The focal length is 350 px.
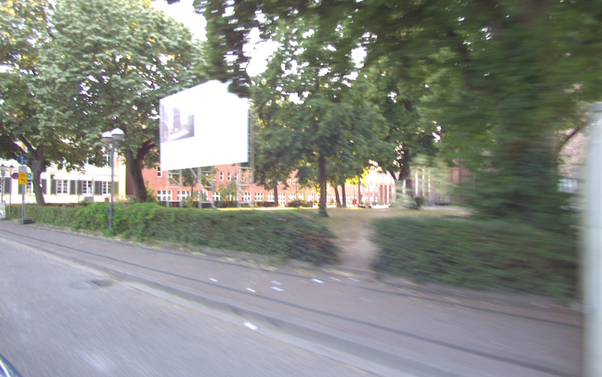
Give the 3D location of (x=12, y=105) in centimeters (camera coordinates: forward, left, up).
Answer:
(1701, 1442, 402)

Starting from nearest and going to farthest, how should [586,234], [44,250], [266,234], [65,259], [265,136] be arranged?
1. [586,234]
2. [266,234]
3. [65,259]
4. [44,250]
5. [265,136]

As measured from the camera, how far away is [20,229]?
16308 millimetres

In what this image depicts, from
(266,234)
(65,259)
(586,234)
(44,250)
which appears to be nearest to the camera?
(586,234)

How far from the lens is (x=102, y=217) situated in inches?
505

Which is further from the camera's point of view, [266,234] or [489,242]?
[266,234]

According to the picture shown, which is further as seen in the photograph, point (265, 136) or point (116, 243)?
point (265, 136)

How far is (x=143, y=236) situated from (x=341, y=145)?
9641mm

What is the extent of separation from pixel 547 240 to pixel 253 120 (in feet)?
26.3

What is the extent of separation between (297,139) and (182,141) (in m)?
6.38

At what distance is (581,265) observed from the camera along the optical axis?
15.4ft

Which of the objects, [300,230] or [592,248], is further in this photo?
[300,230]

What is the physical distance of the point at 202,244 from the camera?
9.18 meters

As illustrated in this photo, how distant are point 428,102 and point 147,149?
19.3 metres

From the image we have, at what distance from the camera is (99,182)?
131 ft

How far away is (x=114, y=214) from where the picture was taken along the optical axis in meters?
12.7

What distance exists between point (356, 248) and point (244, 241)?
293cm

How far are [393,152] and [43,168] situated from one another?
23.1m

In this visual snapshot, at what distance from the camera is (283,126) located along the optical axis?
62.1 ft

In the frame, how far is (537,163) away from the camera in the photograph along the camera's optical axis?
540 cm

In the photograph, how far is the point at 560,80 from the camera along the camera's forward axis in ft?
17.0

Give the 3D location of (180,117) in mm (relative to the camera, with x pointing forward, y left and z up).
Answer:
(12163, 4211, 2404)

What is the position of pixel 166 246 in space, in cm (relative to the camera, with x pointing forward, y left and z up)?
(1014, 392, -164)
